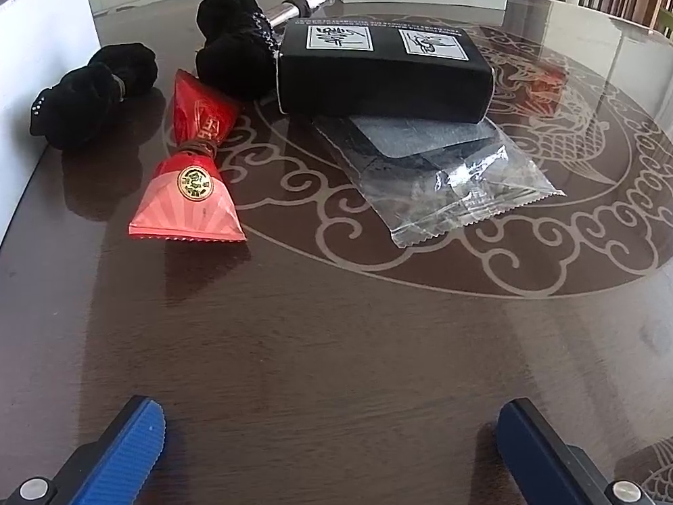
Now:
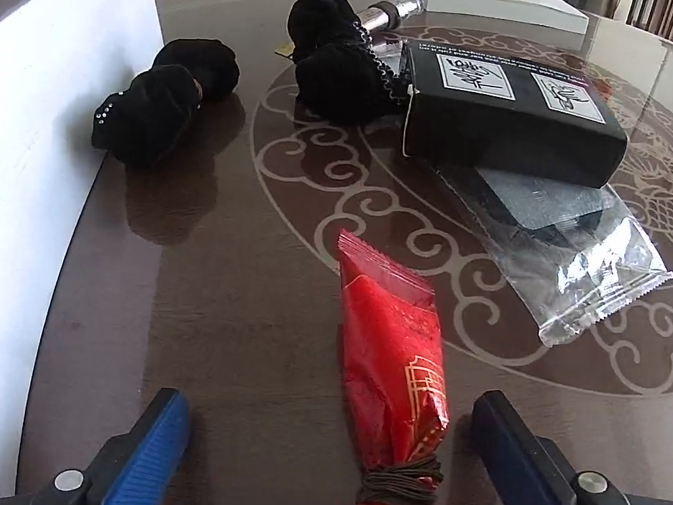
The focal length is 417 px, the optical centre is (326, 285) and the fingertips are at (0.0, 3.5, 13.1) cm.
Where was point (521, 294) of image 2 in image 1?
[378, 209]
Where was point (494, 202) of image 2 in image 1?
[360, 140]
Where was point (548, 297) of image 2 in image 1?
[402, 208]
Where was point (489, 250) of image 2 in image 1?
[354, 180]
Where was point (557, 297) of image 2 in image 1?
[411, 207]
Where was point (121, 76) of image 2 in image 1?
[61, 81]
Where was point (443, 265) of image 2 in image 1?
[311, 196]
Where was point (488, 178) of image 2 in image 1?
[359, 123]
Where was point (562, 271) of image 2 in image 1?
[418, 186]
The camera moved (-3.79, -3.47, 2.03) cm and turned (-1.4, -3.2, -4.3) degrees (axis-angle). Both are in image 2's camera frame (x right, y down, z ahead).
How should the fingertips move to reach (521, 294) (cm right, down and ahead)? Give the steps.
In image 1: (378, 209)
Lens distortion: too large to triangulate
Depth ≈ 13.6 cm
Right of the camera ≈ 6.9 cm
Down from the camera ≈ 0.3 cm
Offset = (right, down, depth) - fingertips = (6.9, 0.3, 13.6) - (0.0, 3.5, 13.1) = (6.9, -3.2, 0.5) cm
Between the fingers? no
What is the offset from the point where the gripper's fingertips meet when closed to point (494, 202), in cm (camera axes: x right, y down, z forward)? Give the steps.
In image 1: (360, 140)
Lens distortion: too large to triangulate
Depth ≈ 15.7 cm
Right of the camera ≈ 6.8 cm
Down from the camera ≈ -3.3 cm
Offset = (right, down, depth) - fingertips = (6.8, -3.3, 15.7) - (0.0, 3.5, 13.1) = (6.8, -6.8, 2.6) cm
Between the fingers? no
